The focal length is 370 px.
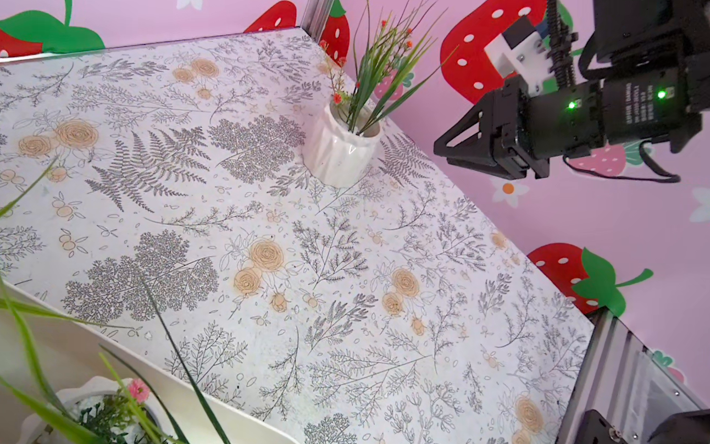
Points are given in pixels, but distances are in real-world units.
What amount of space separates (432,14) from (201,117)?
405 millimetres

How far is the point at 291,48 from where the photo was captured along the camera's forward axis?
2.145 feet

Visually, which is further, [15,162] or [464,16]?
[464,16]

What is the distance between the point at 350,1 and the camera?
0.714 metres

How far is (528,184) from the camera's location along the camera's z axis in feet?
2.100

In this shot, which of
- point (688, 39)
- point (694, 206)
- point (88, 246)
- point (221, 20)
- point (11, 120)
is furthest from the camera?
point (221, 20)

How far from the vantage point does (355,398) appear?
1.147 feet

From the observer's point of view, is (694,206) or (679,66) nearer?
(679,66)

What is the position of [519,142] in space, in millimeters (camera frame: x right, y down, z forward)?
(143, -64, 351)

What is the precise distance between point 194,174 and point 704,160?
628mm

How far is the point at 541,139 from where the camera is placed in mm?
360

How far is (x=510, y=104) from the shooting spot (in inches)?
14.07

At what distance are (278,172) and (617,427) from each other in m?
0.527

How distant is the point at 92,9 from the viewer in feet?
1.476

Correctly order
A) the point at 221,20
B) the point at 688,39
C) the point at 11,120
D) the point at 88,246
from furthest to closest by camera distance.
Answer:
the point at 221,20
the point at 11,120
the point at 88,246
the point at 688,39

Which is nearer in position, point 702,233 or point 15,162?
point 15,162

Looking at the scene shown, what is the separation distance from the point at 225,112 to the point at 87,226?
23.2 centimetres

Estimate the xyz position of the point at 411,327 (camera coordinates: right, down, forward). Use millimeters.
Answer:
(64, 116, 429)

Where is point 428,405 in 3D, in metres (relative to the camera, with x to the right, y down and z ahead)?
(0.075, 0.181, 0.382)

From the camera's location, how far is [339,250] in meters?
0.445

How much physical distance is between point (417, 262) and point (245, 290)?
9.23 inches

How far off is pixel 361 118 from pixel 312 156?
0.250 feet

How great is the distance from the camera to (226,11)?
0.604 m
